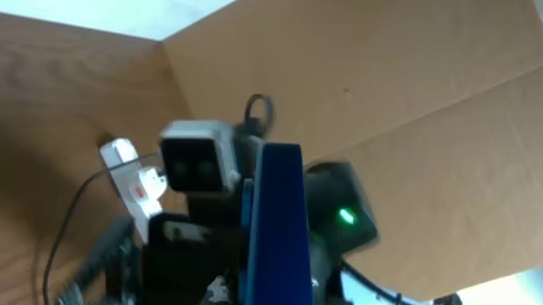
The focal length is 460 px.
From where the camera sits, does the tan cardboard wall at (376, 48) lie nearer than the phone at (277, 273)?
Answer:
no
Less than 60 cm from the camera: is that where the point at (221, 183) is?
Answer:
yes
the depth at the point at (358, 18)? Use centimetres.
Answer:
97.8 cm
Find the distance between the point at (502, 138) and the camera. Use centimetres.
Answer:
96.0 cm
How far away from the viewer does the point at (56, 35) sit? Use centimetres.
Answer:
70.6 cm
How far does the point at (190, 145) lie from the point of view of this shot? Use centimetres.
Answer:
28.2 cm
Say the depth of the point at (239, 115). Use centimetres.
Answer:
108.6 cm
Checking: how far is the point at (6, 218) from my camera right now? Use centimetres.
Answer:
48.1 cm
